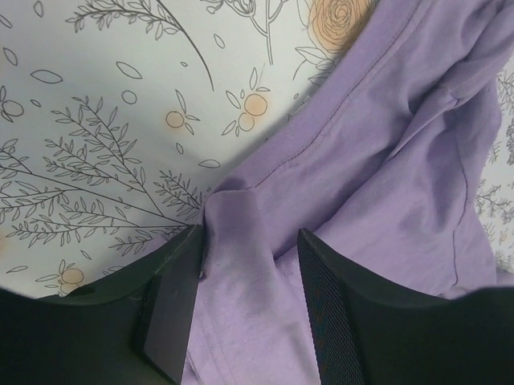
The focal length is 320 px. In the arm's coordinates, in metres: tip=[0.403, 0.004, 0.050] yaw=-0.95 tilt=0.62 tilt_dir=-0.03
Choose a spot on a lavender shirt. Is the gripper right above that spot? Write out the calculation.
Lavender shirt: pixel (373, 168)
Spot straight below the gripper: (231, 214)
Offset right in the picture ~ 0.099 m
Offset up in the picture ~ 0.011 m
Picture right, in the arm's axes = (cos(yaw), sin(yaw)) = (cos(-0.95), sin(-0.95)) = (0.582, -0.813)
Picture up, in the arm's axes = (-sin(yaw), cos(yaw)) = (0.813, 0.582)
Move = offset right * picture right + offset up * picture up = 0.099 * (0.582, -0.813) + 0.011 * (0.813, 0.582) = (0.067, -0.074) m
Target = tip + move = (0.403, 0.004) + (0.067, -0.074) = (0.470, -0.070) m
Distance to move = sqrt(0.067**2 + (-0.074)**2) = 0.100 m
Lined up (within 0.02 m)? 0.100 >= 0.02, so no
